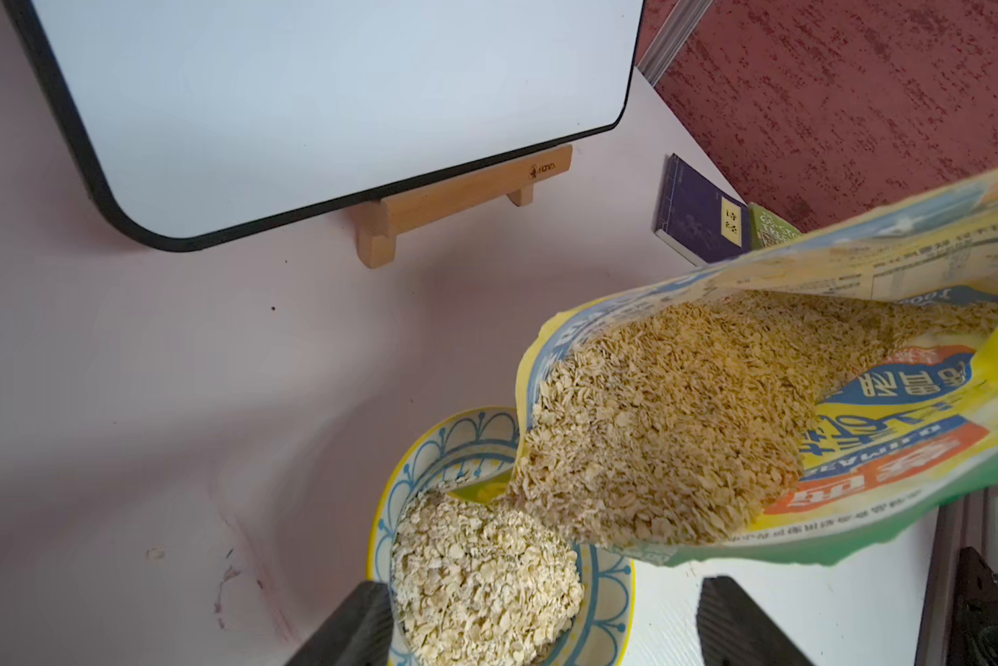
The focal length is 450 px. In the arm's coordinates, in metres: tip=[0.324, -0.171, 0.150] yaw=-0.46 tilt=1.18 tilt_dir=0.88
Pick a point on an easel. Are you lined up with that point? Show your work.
Easel: at (462, 199)
Spot straight below the gripper: (416, 646)
Offset right in the picture ~ -0.013 m (as if seen from straight overhead; perspective puts the point's pixel right of the landing spot)
Offset up in the picture ~ 0.222 m
Picture right, in the arm's axes = (cos(yaw), sin(yaw)) = (cos(-0.46), sin(-0.46)) = (0.896, -0.444)
Picture up, in the arm's axes = (-sin(yaw), cos(yaw)) = (0.444, 0.896)
Move = offset right * picture right + offset up * picture up = -0.013 * (0.896, -0.444) + 0.222 * (0.444, 0.896) = (0.087, 0.205) m
Target = tip + move = (0.324, -0.171) + (0.087, 0.205) = (0.411, 0.034) m
Distance to move = sqrt(0.087**2 + 0.205**2) = 0.223 m
Lined up (within 0.02 m)? 0.223 >= 0.02, so no
